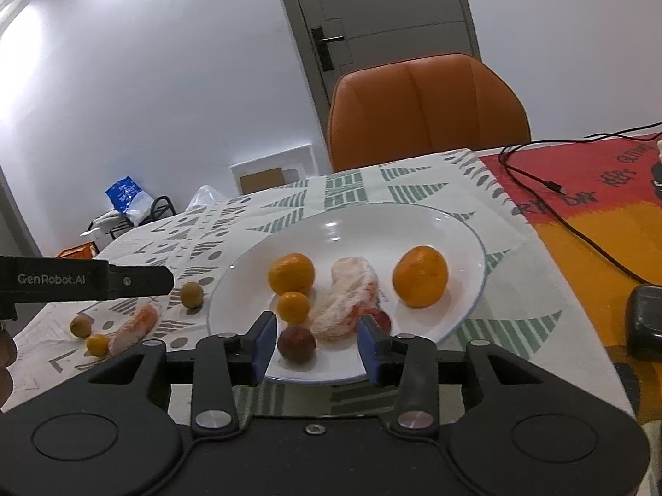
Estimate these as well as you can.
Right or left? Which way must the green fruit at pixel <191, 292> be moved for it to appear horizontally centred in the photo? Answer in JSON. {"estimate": "right"}
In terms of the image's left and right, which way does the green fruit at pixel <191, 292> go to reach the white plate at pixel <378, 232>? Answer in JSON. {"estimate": "right"}
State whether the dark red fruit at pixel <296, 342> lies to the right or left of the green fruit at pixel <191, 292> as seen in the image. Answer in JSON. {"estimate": "right"}
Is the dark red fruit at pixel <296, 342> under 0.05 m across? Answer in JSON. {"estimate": true}
